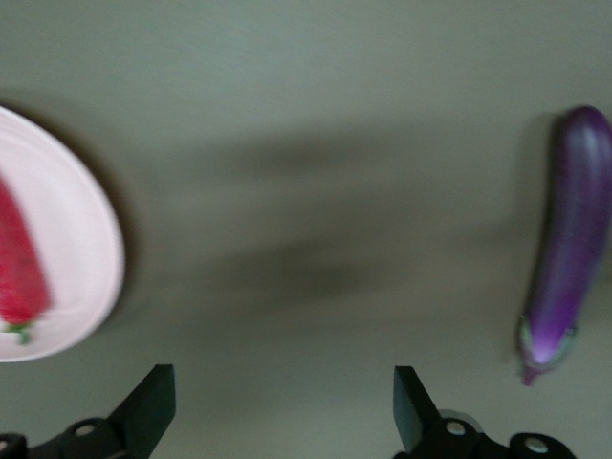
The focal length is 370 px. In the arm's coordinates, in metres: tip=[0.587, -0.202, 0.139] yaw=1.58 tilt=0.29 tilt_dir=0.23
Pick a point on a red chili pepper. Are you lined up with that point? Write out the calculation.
Red chili pepper: pixel (24, 295)
Where the gripper would land: (283, 245)
Offset right in the picture: about -0.197 m
Offset up in the picture: about -0.022 m
Picture right, in the arm's axes = (cos(yaw), sin(yaw)) = (cos(1.58), sin(1.58)) = (-0.009, 1.000)
Picture up, in the arm's axes = (-sin(yaw), cos(yaw)) = (-1.000, -0.009)
Move = offset right * picture right + offset up * picture up = -0.197 * (-0.009, 1.000) + (-0.022) * (-1.000, -0.009) = (0.024, -0.197) m
New position = tip + move = (0.587, -0.202) + (0.024, -0.197) = (0.611, -0.399) m
Length of the move = sqrt(0.024^2 + (-0.197)^2) = 0.198 m
Lined up (within 0.02 m)? 0.198 >= 0.02, so no
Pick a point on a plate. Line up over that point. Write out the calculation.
Plate: pixel (69, 215)
Where the gripper would land: (283, 245)
Offset right in the picture: about -0.157 m
Offset up in the picture: about 0.035 m
Picture right, in the arm's axes = (cos(yaw), sin(yaw)) = (cos(1.58), sin(1.58)) = (-0.009, 1.000)
Picture up, in the arm's axes = (-sin(yaw), cos(yaw)) = (-1.000, -0.009)
Move = offset right * picture right + offset up * picture up = -0.157 * (-0.009, 1.000) + 0.035 * (-1.000, -0.009) = (-0.034, -0.157) m
New position = tip + move = (0.587, -0.202) + (-0.034, -0.157) = (0.553, -0.359) m
Length of the move = sqrt((-0.034)^2 + (-0.157)^2) = 0.161 m
Lined up before the move (within 0.02 m)? 0.161 >= 0.02, so no
